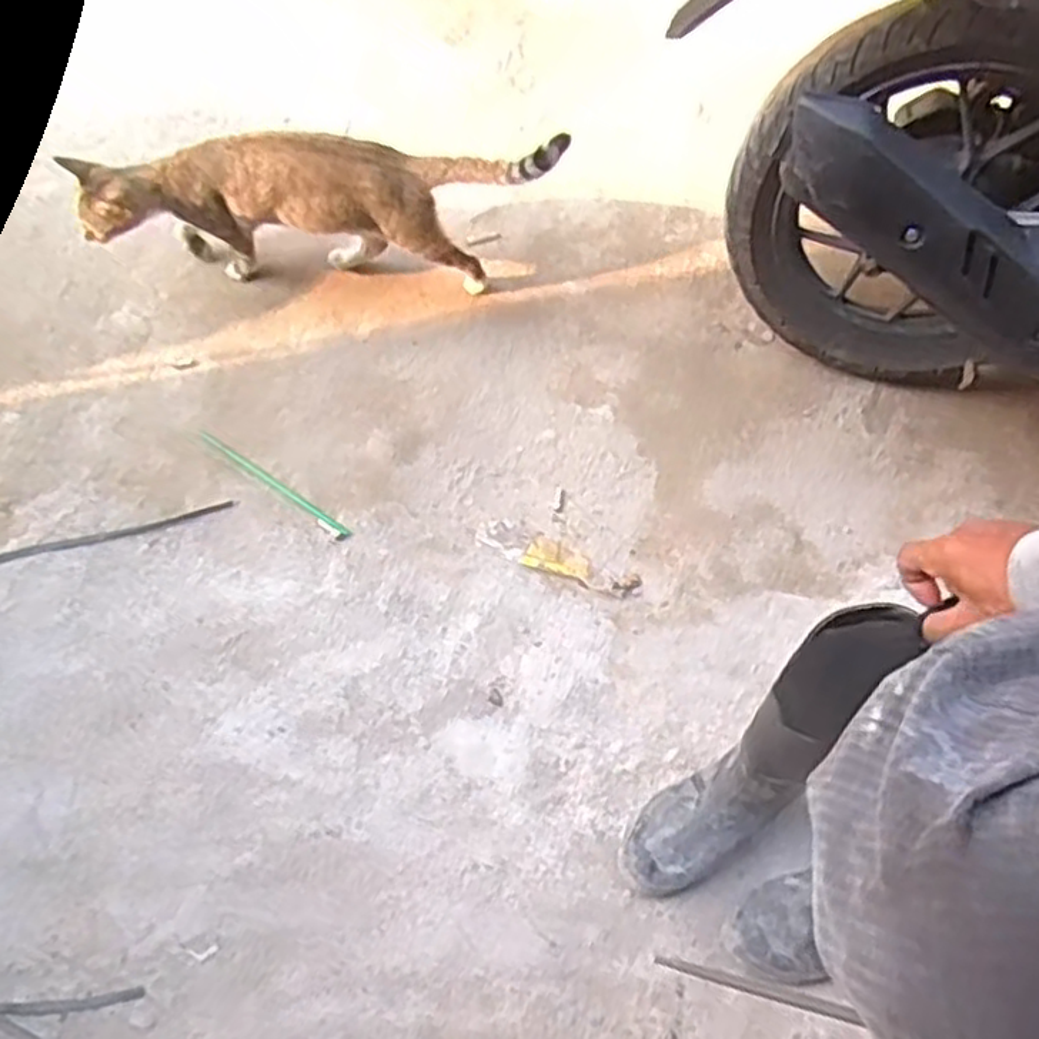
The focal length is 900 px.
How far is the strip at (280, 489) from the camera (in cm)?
122.5
